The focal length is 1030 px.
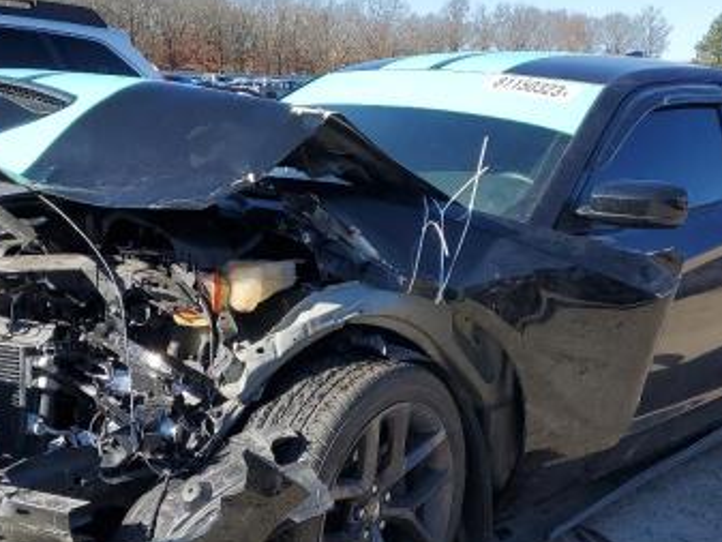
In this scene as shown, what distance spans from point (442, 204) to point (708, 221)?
1403 millimetres

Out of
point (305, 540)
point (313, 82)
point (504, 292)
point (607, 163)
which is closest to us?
point (305, 540)

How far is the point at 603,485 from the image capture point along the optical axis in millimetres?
3789

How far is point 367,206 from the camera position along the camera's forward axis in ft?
9.61

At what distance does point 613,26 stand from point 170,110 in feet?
148

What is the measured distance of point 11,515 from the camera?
2175mm

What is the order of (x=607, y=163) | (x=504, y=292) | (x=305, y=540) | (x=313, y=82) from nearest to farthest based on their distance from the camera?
(x=305, y=540), (x=504, y=292), (x=607, y=163), (x=313, y=82)

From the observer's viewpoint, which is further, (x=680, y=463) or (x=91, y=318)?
(x=680, y=463)

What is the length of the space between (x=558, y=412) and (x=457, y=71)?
1.59 m

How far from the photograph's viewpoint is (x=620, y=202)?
3210mm

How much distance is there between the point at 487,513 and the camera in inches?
123

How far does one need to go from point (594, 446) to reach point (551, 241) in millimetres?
719

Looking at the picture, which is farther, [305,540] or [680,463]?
[680,463]

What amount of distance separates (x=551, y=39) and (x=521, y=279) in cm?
3556

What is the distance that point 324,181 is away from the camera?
10.0 ft

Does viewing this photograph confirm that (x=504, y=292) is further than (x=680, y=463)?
No

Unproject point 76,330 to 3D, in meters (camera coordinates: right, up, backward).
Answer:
(-0.77, -0.16, -2.75)

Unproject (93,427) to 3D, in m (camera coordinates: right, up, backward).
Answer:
(-0.68, -0.40, -2.58)

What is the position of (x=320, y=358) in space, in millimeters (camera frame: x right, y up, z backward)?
(-108, -233, -2713)

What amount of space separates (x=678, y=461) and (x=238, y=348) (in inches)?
85.3

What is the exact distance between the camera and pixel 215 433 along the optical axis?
2.44m

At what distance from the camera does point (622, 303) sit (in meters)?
3.22

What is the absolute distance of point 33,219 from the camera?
326 centimetres
